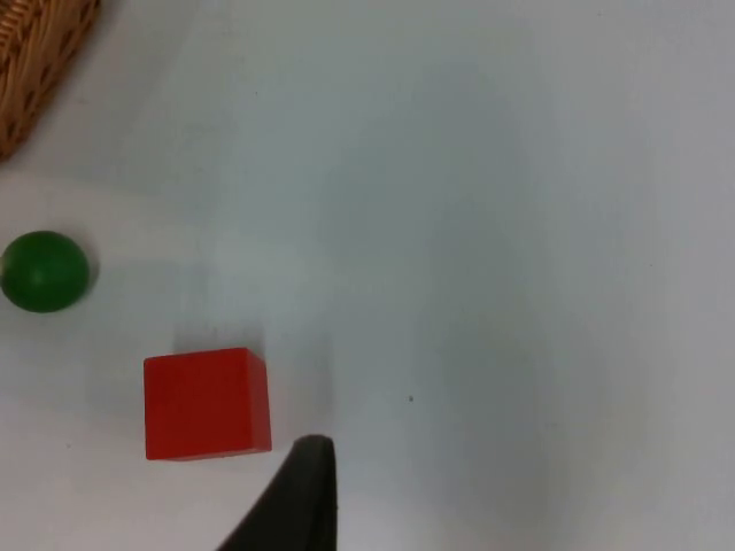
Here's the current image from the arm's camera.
### distance camera the surface at (x=306, y=411)
(A) 20.4 cm (B) 11.1 cm (C) 6.0 cm (D) 37.6 cm
(D)

### distance camera the surface at (x=662, y=173)
(A) 65.0 cm (B) 25.0 cm (C) 40.3 cm (D) 15.5 cm
(C)

### distance camera the surface at (x=315, y=354)
(A) 76.9 cm (B) 19.1 cm (C) 38.4 cm
(C)

### distance camera the surface at (x=316, y=506)
(A) 34.4 cm (B) 9.1 cm (C) 66.9 cm (D) 17.6 cm
(B)

### distance camera the surface at (x=35, y=443)
(A) 152.7 cm (B) 76.0 cm (C) 37.8 cm
(C)

### distance camera the surface at (x=339, y=410)
(A) 66.4 cm (B) 37.5 cm (C) 117.5 cm
(B)

### Camera-to-surface at (x=333, y=138) range?
(A) 41.8 cm (B) 61.3 cm
(A)

